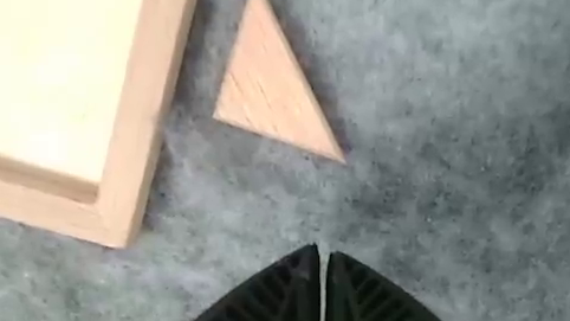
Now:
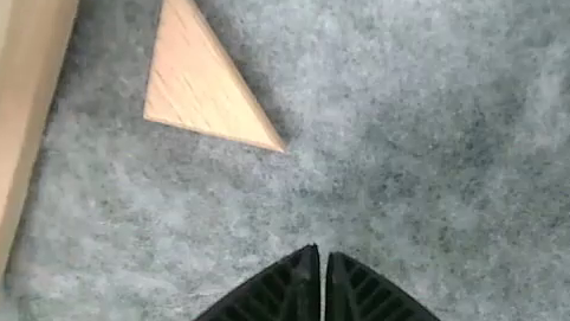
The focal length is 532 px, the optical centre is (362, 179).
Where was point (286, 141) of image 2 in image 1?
[345, 151]
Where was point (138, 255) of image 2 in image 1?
[190, 250]
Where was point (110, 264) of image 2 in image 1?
[160, 256]
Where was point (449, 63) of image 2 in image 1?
[511, 91]
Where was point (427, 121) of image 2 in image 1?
[482, 144]
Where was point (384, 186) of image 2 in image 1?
[434, 203]
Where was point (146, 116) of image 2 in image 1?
[215, 116]
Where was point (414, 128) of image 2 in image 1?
[469, 150]
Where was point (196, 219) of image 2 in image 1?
[249, 220]
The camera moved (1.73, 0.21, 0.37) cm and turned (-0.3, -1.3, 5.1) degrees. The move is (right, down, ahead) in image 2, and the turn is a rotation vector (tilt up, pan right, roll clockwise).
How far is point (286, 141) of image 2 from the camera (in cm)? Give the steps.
In image 1: (345, 151)
Lens distortion: small
Without the rotation = (345, 151) rotated by (0.3, 1.3, -5.1) degrees = (355, 149)
Disparity in x = 355 - 286 = 69 px
Pixels from centre = 355 - 362 = -7 px
Depth = (focal length * move right - pixels from centre * move ahead) / disparity = (532 * 1.73 - (-7) * 0.37) / 69 = (920.36 - (-2.59)) / 69 = 922.95 / 69 = 13.4 cm
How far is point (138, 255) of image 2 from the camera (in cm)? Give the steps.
In image 1: (190, 250)
Lens distortion: small
Without the rotation = (190, 250) rotated by (0.3, 1.3, -5.1) degrees = (210, 261)
Disparity in x = 210 - 138 = 72 px
Pixels from centre = 210 - 362 = -152 px
Depth = (focal length * move right - pixels from centre * move ahead) / disparity = (532 * 1.73 - (-152) * 0.37) / 72 = (920.36 - (-56.24)) / 72 = 976.6 / 72 = 13.6 cm
